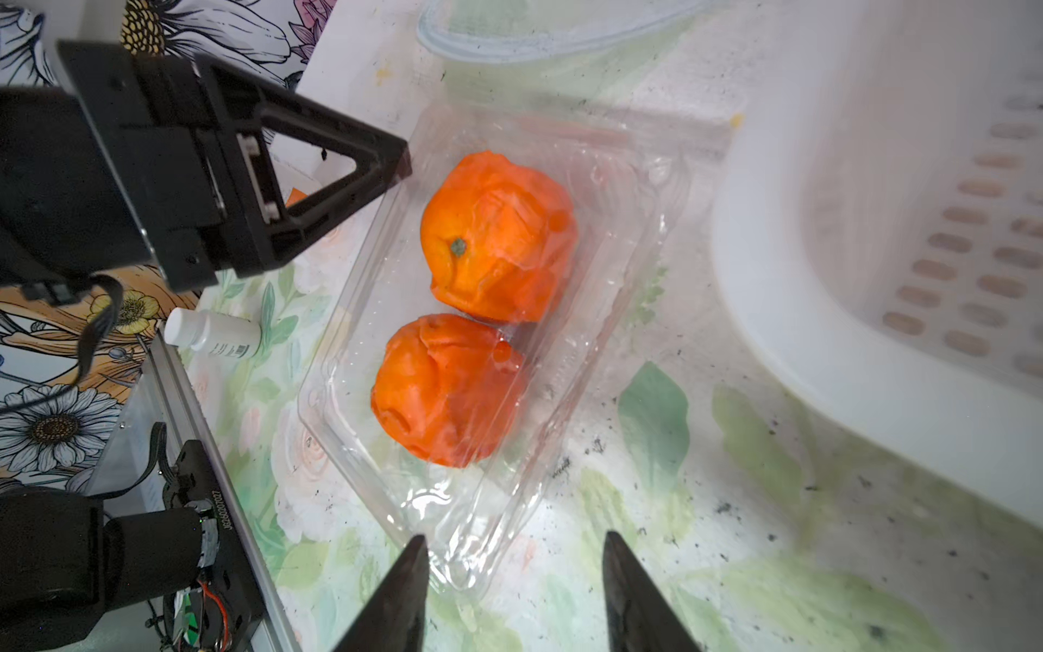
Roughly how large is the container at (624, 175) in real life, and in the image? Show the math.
Actual span ≈ 25.7 cm
Opposite edges: (376, 518), (572, 122)
Span in pixels = √((572 - 376)² + (518 - 122)²) = 442 px
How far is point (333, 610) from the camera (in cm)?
24.2
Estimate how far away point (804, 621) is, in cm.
12.9
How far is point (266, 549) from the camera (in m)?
0.288
